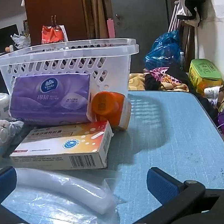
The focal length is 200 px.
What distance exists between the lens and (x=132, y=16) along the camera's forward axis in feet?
8.38

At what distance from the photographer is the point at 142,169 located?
0.24 meters

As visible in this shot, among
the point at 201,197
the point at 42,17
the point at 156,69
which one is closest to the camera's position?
the point at 201,197

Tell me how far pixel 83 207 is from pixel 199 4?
4.983 ft

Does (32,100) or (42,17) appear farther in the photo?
(42,17)

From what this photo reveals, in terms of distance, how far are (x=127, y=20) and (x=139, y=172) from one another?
2682 millimetres

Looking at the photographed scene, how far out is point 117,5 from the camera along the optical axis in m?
2.50

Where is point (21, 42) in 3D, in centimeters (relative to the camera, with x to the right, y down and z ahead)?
(-124.5, -99.1, 256.7)

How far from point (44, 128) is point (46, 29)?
2440 millimetres

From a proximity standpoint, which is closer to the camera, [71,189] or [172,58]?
[71,189]

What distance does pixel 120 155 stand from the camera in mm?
273

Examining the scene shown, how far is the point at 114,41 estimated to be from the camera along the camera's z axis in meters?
0.46

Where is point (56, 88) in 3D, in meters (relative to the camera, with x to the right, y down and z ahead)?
(-0.074, -0.032, 0.269)

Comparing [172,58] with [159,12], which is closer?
[172,58]

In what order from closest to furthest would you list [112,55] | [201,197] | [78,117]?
[201,197] < [78,117] < [112,55]

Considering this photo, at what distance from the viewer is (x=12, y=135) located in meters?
0.27

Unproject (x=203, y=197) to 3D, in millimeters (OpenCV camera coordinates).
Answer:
(41, 36, 79)

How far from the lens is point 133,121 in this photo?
36.2 cm

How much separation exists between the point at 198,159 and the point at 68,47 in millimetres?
396

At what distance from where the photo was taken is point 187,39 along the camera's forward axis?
1607mm

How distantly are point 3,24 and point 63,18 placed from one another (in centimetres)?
122.8

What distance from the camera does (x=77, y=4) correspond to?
88.62 inches

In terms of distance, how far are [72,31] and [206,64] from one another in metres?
1.75
